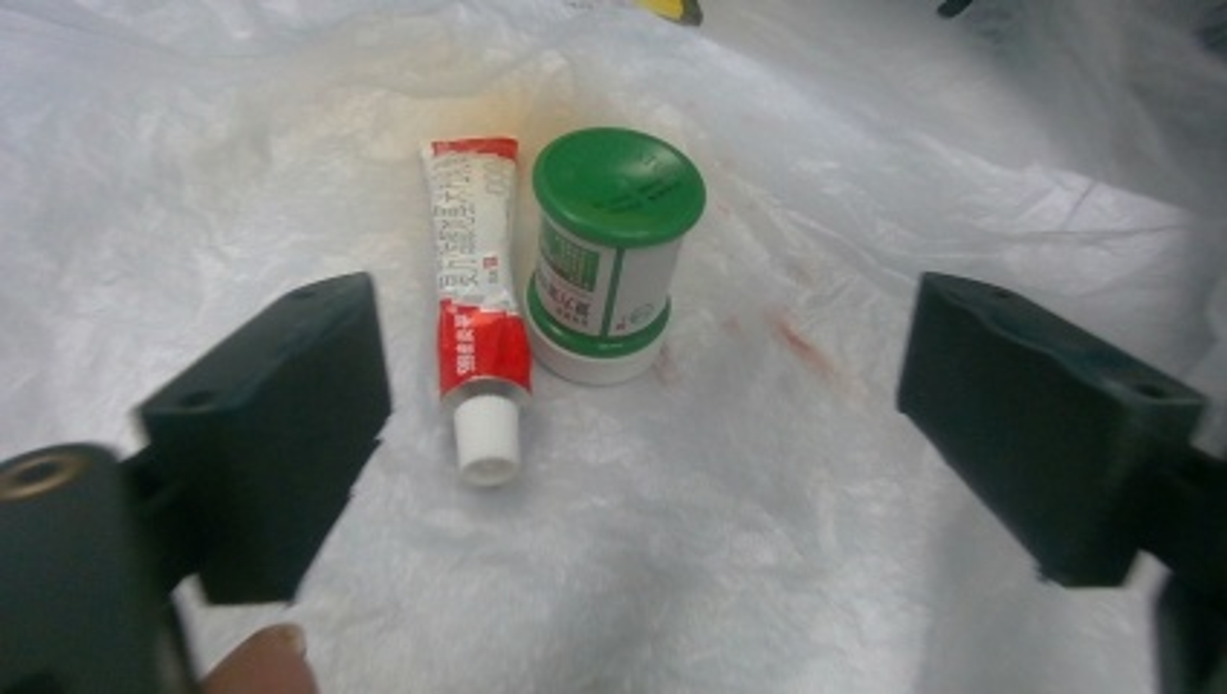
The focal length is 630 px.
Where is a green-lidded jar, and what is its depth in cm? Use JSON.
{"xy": [620, 189], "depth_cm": 13.9}
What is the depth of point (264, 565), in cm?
6.9
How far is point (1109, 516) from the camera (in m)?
0.067
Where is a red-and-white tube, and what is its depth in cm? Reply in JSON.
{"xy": [470, 166], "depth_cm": 20.2}
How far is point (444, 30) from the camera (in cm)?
26.0
